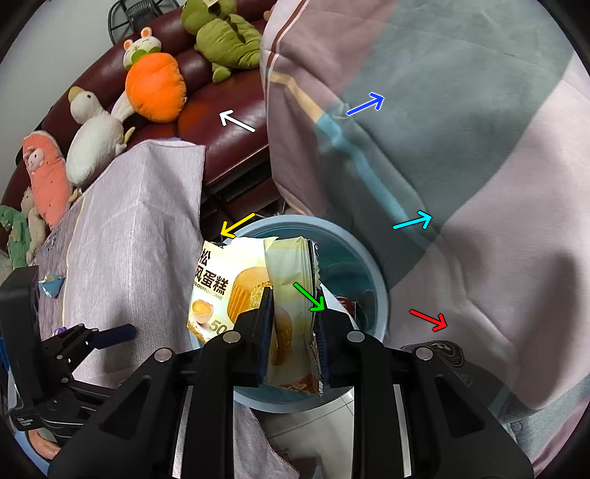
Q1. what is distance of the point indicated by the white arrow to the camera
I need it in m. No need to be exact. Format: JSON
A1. {"estimate_m": 0.52}

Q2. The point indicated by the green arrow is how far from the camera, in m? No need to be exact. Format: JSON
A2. {"estimate_m": 0.10}

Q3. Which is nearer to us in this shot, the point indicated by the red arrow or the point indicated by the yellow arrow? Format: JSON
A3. {"estimate": "point indicated by the red arrow"}

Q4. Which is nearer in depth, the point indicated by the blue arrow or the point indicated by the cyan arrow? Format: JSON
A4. {"estimate": "point indicated by the cyan arrow"}

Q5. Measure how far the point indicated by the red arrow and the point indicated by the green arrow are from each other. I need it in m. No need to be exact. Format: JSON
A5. {"estimate_m": 0.09}

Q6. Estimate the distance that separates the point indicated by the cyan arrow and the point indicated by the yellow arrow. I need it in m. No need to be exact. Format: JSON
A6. {"estimate_m": 0.69}

